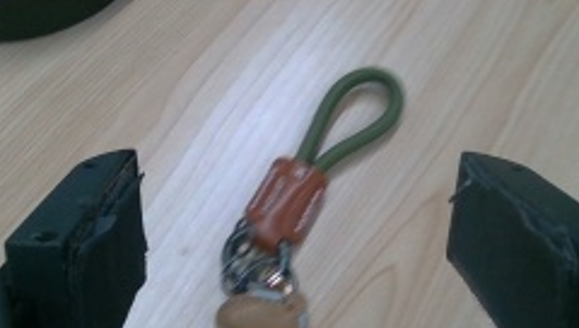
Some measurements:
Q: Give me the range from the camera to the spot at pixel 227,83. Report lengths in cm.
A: Maybe 25.3 cm.
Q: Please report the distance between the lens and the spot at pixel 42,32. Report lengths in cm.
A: The camera is 25.3 cm from the spot at pixel 42,32.
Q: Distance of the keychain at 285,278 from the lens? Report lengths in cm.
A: 20.7 cm, roughly.
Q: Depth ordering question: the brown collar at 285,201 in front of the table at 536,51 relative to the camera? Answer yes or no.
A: yes
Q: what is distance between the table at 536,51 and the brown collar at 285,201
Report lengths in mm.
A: Straight line: 158 mm.
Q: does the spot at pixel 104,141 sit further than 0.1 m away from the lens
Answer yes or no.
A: yes
